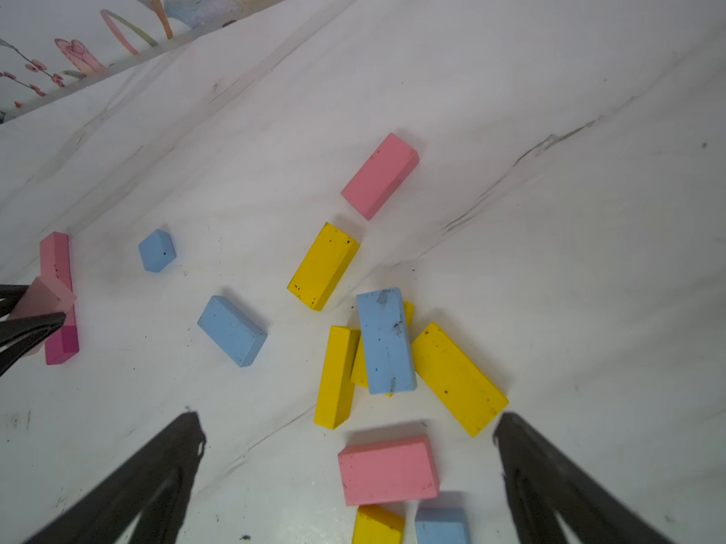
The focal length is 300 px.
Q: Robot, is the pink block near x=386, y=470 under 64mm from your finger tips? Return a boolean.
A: false
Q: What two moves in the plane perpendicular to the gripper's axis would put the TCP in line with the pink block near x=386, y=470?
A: right by 25mm, down by 111mm
